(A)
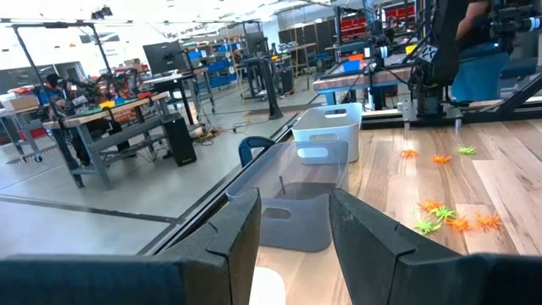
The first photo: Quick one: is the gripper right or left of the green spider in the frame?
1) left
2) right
1
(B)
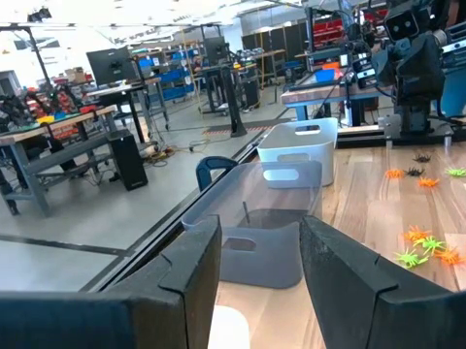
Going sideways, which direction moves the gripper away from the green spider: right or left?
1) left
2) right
1
